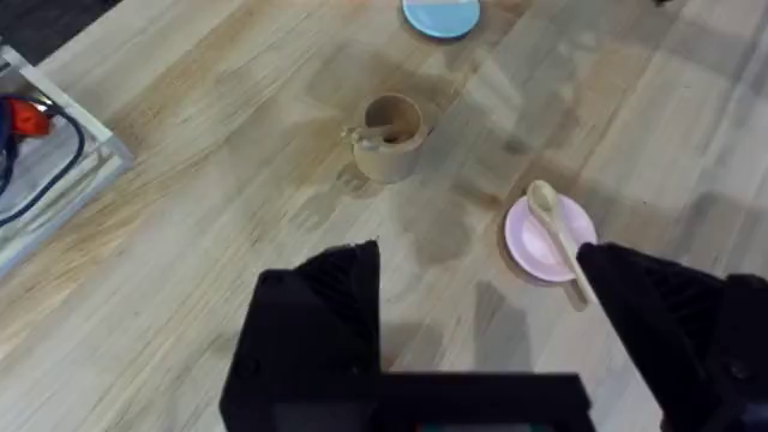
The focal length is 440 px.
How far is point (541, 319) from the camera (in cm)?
35.6
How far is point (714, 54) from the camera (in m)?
0.469
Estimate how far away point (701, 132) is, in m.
0.433
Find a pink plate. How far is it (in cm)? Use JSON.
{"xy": [534, 252], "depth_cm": 37.0}
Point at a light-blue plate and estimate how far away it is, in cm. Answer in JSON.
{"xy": [444, 18], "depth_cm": 44.4}
